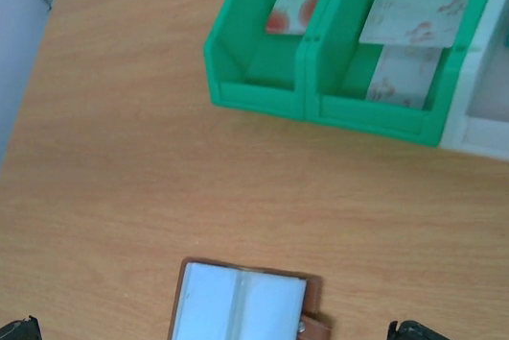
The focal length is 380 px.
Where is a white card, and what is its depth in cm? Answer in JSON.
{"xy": [404, 71], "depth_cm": 36.2}
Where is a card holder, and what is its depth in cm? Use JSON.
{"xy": [236, 325], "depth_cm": 37.3}
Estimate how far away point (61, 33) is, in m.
0.706
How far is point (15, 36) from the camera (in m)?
0.763
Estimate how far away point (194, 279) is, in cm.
40.9
